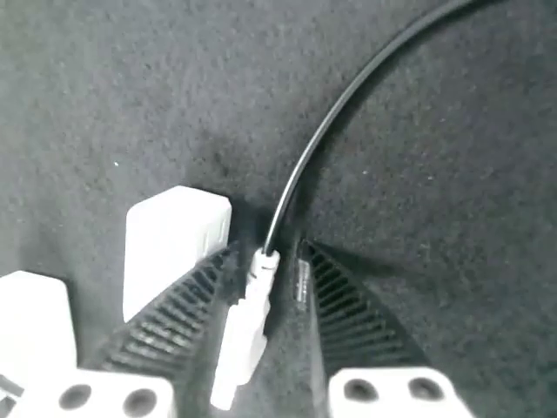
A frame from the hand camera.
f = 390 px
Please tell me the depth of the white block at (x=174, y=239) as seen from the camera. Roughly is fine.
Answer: 4 in.
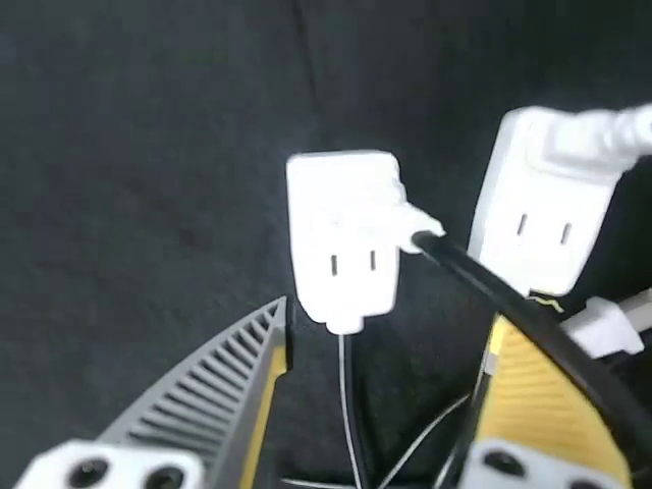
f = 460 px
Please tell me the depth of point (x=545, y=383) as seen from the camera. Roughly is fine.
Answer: 4 in.
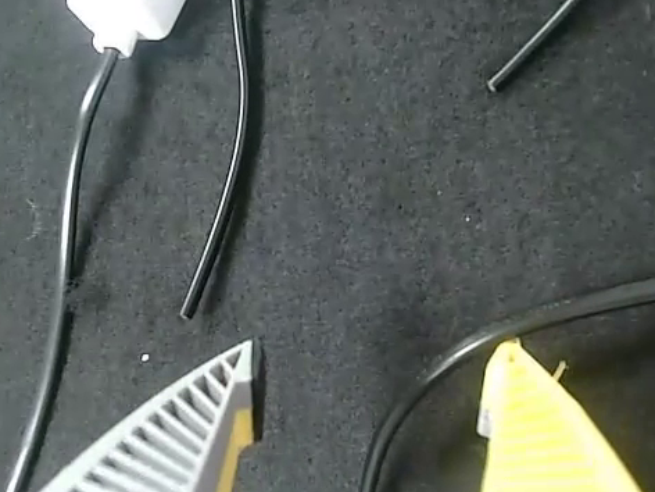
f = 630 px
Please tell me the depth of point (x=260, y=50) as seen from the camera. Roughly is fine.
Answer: 7 in.
